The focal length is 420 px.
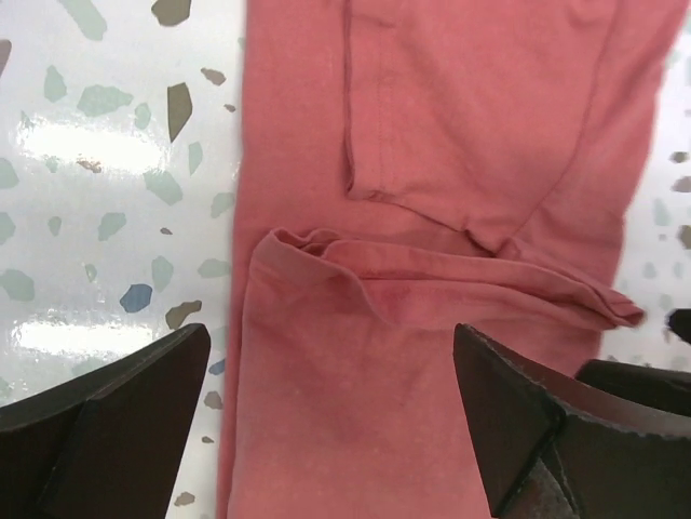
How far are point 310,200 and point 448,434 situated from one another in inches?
6.02

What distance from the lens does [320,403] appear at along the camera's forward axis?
0.728ft

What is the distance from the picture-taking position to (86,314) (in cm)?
19.5

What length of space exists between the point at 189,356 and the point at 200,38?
14.8cm

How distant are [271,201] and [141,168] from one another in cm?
6.1

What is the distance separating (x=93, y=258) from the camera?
0.19 meters

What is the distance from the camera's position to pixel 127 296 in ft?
0.65

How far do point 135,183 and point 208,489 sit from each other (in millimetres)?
162

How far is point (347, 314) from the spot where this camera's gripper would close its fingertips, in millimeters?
68

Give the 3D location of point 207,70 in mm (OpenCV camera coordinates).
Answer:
(-68, -90, 196)

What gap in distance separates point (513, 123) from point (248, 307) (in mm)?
183

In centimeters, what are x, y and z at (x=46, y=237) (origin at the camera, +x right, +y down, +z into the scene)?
(-13.7, -1.1, 18.6)

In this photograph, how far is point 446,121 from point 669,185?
17.9cm

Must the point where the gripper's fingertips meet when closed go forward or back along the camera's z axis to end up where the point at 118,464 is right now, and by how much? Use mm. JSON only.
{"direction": "back", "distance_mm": 59}

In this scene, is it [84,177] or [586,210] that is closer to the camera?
[84,177]

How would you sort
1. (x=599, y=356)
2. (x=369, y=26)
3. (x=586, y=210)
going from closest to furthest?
(x=369, y=26) < (x=586, y=210) < (x=599, y=356)

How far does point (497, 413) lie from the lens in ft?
0.34

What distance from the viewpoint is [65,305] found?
0.19 m

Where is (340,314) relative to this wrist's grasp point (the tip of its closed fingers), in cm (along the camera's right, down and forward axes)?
(0.2, 0.2, 6.8)

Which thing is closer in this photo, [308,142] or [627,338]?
[308,142]

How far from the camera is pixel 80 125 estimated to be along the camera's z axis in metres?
0.18

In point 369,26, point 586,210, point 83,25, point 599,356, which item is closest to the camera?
point 83,25

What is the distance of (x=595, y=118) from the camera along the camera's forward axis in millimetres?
262

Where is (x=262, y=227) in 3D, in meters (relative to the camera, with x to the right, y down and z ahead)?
(-0.045, -0.018, 0.212)

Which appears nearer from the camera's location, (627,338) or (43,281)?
(43,281)

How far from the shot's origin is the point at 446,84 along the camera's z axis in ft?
0.76

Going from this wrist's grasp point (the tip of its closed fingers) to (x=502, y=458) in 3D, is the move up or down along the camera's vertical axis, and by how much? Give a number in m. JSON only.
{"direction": "down", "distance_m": 0.023}
